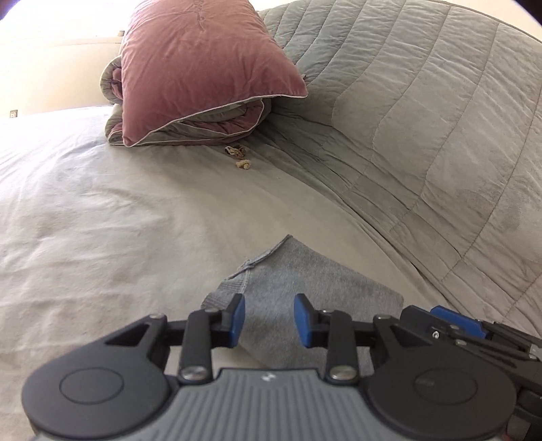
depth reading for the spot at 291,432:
4.1 cm
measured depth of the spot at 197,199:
41.8 cm
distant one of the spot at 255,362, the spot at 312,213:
The spot at 312,213
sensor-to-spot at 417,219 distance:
41.3 cm
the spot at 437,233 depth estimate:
38.1 cm
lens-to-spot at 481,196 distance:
30.7 cm
